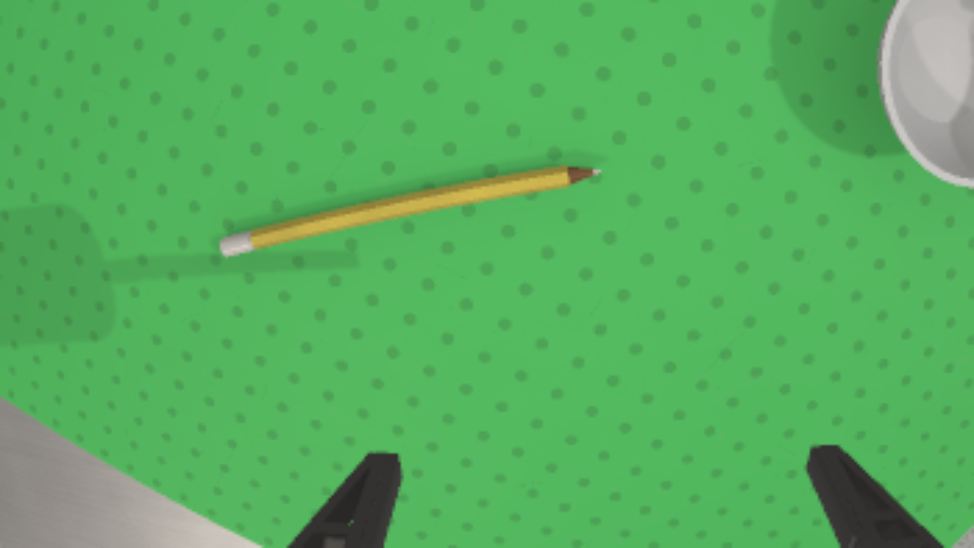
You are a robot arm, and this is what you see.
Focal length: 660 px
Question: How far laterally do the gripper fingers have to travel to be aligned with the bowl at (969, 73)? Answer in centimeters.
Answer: 15 centimeters to the right.

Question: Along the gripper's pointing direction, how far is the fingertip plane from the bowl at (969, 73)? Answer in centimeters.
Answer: 12 centimeters.

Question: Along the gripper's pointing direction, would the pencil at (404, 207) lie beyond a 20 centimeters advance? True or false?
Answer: False.

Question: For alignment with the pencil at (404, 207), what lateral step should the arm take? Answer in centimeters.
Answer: 6 centimeters to the left.

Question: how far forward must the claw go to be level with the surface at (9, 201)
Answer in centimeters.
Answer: 12 centimeters.

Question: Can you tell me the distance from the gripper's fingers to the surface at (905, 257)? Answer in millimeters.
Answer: 178 millimeters.

